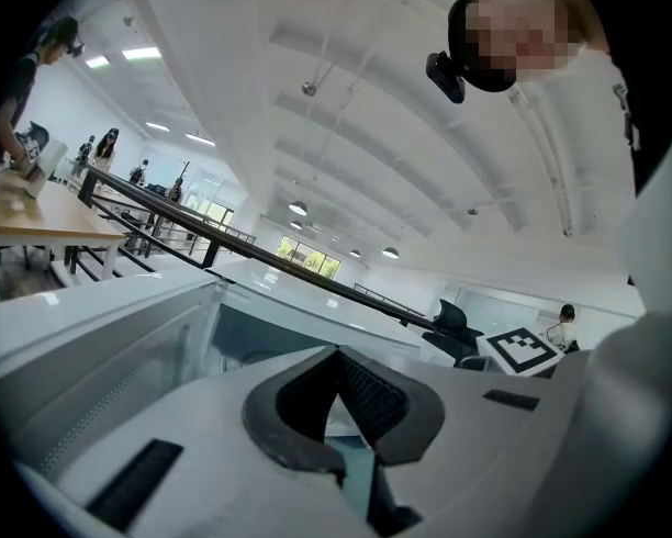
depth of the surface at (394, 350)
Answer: 0.25 meters
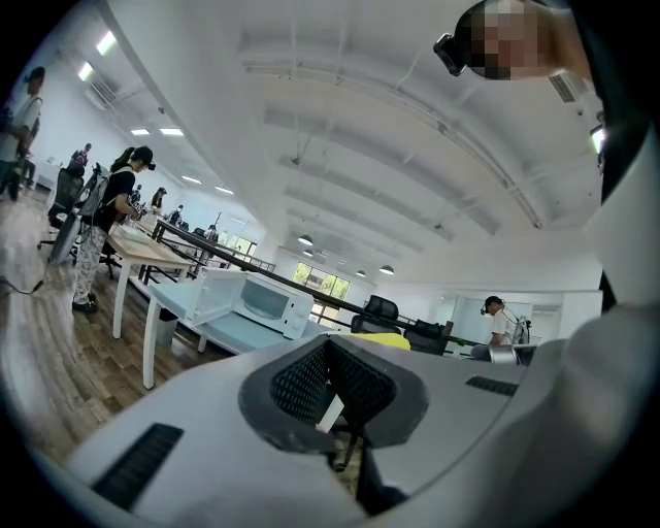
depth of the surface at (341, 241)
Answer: 6.51 meters
